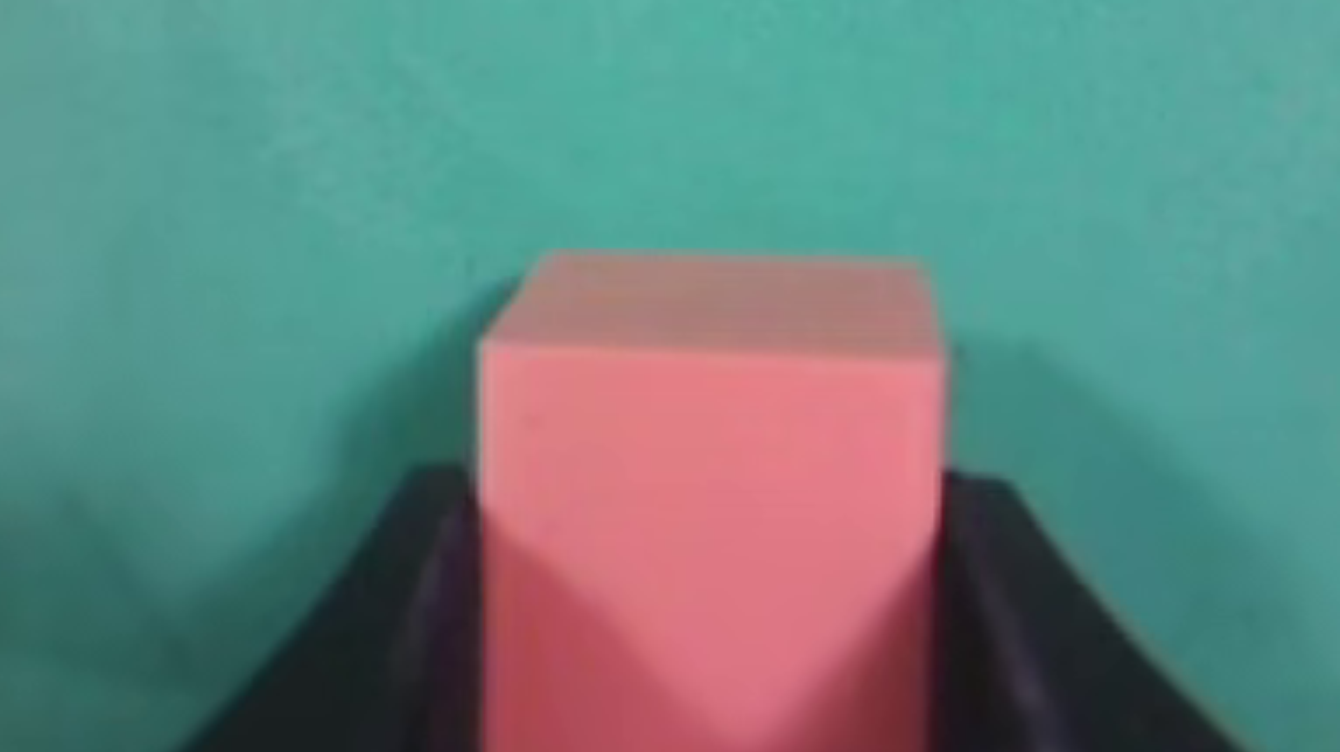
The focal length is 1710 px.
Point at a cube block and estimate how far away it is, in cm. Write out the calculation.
Pixel: (711, 428)
Opposite edges: (483, 516), (934, 538)
Size in pixels = sqrt((934 - 483)^2 + (538 - 516)^2) = 452 px
Real size: about 2.9 cm
Depth = focal length * real size / size in pixels = 1710 * 2.9 / 452 = 11.0 cm
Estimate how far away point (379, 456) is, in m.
0.15
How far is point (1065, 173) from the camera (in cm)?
15.5
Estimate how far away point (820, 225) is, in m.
0.15
